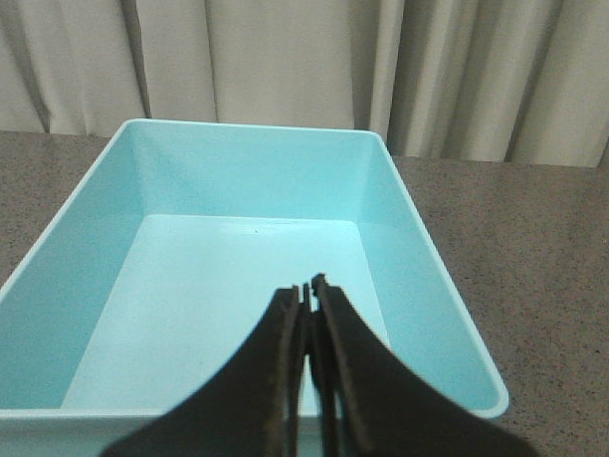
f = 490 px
Depth-wise, which is further back, the point at x=88, y=421 or the point at x=413, y=294? Answer in a sentence.
Answer:
The point at x=413, y=294 is the more distant one.
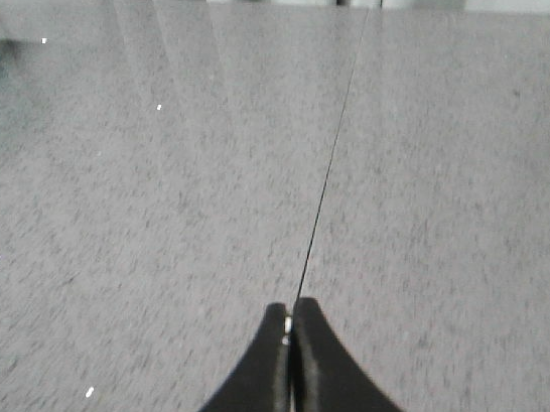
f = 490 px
Depth-wise, which is further back, the point at x=330, y=310 or the point at x=75, y=215? Answer in a sentence.
Answer:
The point at x=75, y=215 is the more distant one.
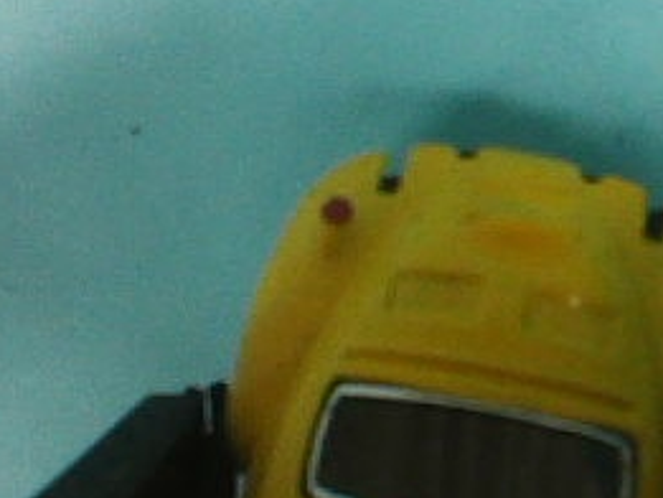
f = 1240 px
Depth-wise, which is further back, the point at x=46, y=128 or the point at x=529, y=494? Answer in a sentence.
Answer:
The point at x=46, y=128 is the more distant one.
